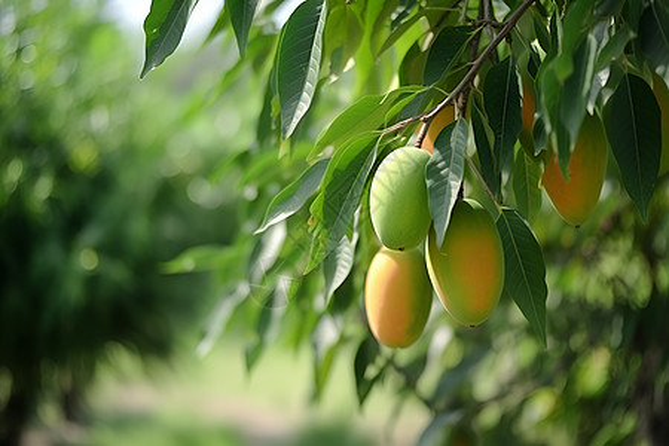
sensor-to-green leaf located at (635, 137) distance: 120.3 cm.
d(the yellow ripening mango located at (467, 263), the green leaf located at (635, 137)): 20.0 cm.
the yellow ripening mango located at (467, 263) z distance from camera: 115.3 cm.
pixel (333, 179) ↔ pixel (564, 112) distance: 21.8 cm.
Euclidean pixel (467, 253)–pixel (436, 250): 3.4 cm.
